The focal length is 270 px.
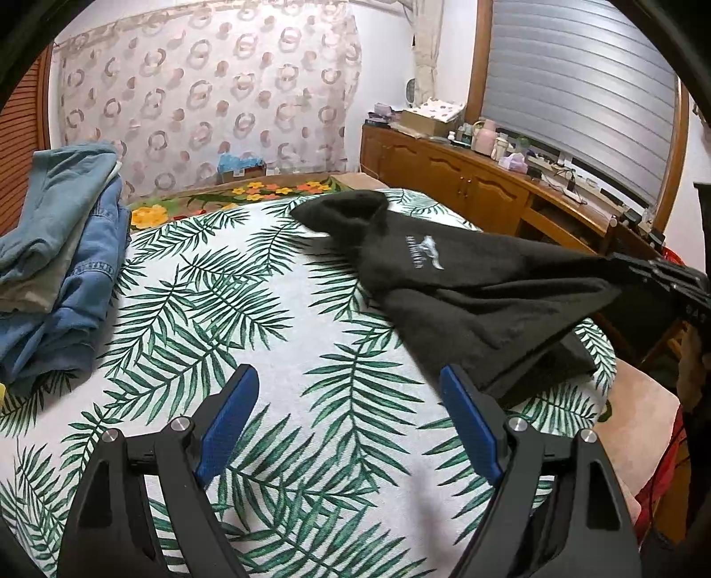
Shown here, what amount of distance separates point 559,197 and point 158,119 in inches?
93.86

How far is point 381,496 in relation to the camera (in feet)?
0.396

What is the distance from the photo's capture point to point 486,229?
1.341m

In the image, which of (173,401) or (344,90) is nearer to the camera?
(173,401)

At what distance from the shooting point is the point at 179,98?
1.179m

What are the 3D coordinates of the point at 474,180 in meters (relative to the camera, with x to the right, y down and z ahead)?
(0.691, -0.650, 1.296)

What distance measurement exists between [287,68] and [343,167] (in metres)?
0.953

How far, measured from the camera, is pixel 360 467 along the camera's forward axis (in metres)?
0.134

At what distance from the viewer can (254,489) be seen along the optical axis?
11.6cm

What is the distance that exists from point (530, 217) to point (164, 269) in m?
1.411

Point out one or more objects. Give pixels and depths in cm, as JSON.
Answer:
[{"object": "bed", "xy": [276, 338], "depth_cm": 19.9}]

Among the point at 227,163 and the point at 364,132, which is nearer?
the point at 227,163

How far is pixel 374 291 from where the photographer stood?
236mm

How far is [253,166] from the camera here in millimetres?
1633

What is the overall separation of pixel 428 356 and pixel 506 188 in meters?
1.349

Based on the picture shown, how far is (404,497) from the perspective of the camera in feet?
0.393

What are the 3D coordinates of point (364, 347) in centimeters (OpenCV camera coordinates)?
(1.1, 3.6, 20.1)

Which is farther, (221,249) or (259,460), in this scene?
(221,249)
